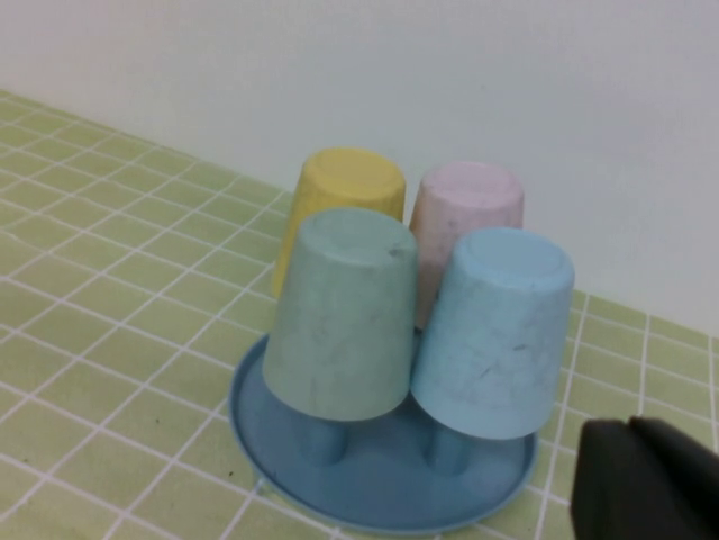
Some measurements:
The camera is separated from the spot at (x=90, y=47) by 682mm.
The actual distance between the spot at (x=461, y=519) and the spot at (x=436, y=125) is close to 325mm.
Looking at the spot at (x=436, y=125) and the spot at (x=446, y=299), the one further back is the spot at (x=436, y=125).
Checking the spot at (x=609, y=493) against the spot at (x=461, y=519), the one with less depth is the spot at (x=609, y=493).
